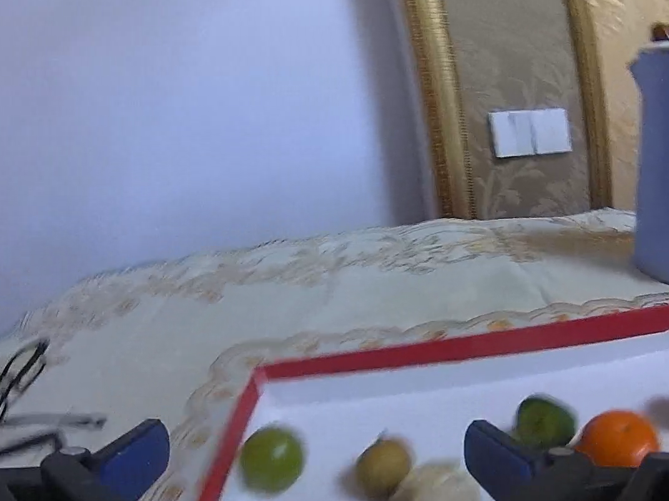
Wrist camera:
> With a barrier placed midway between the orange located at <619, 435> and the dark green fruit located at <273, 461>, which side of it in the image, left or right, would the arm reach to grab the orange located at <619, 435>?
Right
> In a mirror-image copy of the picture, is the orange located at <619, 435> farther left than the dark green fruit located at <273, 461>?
Yes
